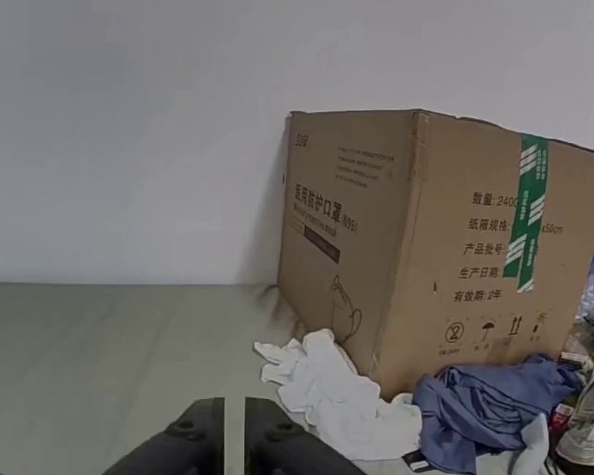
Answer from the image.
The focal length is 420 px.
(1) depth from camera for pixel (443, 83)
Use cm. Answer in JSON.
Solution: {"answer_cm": 126.2}
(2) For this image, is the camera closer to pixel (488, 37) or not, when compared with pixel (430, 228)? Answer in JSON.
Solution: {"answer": false}
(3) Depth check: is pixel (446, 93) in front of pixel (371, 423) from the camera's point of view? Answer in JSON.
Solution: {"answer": false}
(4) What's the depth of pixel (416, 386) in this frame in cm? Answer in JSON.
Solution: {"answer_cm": 63.6}
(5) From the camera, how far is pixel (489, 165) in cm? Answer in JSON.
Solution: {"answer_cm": 63.0}
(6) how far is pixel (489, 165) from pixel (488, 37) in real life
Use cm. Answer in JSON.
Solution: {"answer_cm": 94.3}
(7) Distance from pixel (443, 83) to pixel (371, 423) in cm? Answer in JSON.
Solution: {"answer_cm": 108.3}
